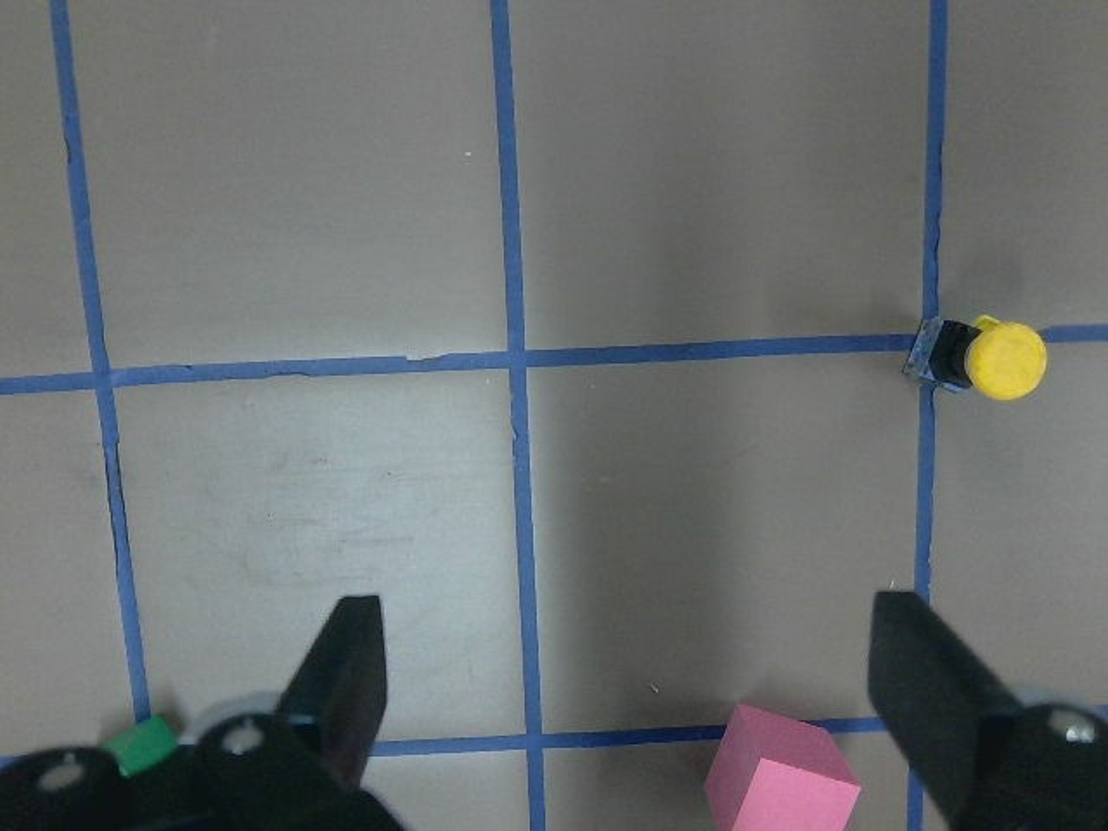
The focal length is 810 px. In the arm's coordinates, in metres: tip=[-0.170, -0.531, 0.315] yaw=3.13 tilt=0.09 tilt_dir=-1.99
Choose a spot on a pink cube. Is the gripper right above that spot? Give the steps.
Pink cube: at (779, 778)
Where the gripper would land: (582, 412)
Error right in the image ≈ 0.104 m
Error up in the image ≈ -0.198 m
Image right, in the arm's axes = (cos(yaw), sin(yaw)) = (cos(3.13), sin(3.13)) = (-1.000, 0.012)
Image up, in the arm's axes = (-sin(yaw), cos(yaw)) = (-0.012, -1.000)
Move = error right × image right + error up × image up = 0.104 × (-1.000, 0.012) + (-0.198) × (-0.012, -1.000) = (-0.102, 0.199) m
New position = tip + move = (-0.170, -0.531) + (-0.102, 0.199) = (-0.272, -0.332) m
Length of the move = √((-0.102)² + 0.199²) = 0.224 m
Lined up (within 0.02 m)? 0.224 ≥ 0.02, so no
